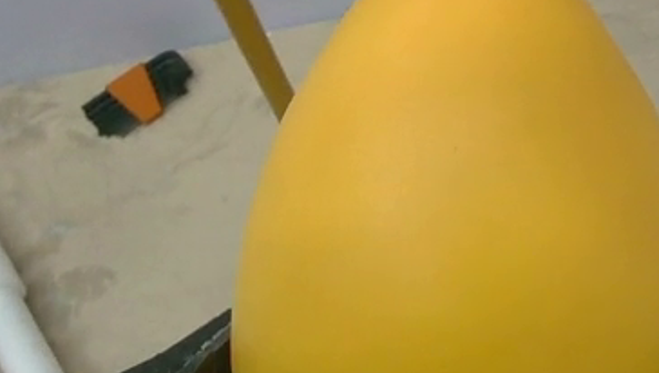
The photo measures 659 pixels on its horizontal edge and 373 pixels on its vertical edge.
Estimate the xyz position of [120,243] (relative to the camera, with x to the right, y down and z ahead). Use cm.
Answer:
(-12.7, 3.5, 53.2)

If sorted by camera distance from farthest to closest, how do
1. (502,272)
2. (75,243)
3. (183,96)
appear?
(183,96) > (75,243) > (502,272)

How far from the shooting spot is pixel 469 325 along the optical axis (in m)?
0.08

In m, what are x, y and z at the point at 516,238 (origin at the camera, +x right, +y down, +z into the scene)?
(0.019, 0.005, 0.080)

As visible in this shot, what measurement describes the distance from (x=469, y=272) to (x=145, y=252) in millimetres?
461

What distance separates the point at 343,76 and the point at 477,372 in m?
0.04

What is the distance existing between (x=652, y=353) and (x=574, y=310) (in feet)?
0.04

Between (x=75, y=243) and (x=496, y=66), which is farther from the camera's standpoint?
(x=75, y=243)

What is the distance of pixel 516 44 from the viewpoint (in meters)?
0.08

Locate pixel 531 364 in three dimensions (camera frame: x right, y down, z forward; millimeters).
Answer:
(21, 19, 80)

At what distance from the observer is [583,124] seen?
8.4 cm

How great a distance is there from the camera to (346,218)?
0.09 meters

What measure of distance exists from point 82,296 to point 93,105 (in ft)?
0.49

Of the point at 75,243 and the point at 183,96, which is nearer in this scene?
the point at 75,243

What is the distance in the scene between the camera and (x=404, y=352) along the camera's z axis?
8.2 cm

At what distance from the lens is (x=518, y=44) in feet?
0.27

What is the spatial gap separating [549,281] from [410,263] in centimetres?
1.5

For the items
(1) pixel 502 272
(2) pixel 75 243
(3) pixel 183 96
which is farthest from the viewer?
(3) pixel 183 96

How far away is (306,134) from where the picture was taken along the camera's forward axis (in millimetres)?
93

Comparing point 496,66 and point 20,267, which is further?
point 20,267

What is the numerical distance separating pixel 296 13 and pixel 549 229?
0.53m

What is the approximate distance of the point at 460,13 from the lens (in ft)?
0.28

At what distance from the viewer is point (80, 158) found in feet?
1.91
